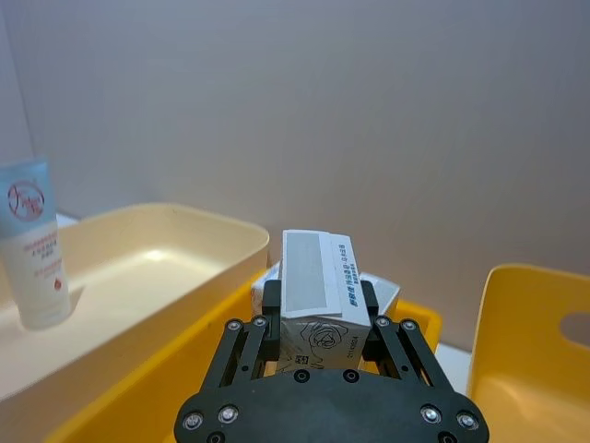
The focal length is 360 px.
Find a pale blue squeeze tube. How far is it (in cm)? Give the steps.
Location: (29, 242)
Endpoints: (17, 164), (43, 328)
Span in pixels = √((43 - 17)² + (328 - 164)²) = 166 px
Real span ≈ 17.4 cm
Depth = focal length × real span / span in pixels = 360 × 17.4 / 166 = 37.7 cm
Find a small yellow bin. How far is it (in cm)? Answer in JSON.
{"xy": [138, 410], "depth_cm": 24.0}
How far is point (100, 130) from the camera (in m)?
0.59
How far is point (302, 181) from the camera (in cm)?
42.0
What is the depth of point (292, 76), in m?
0.39
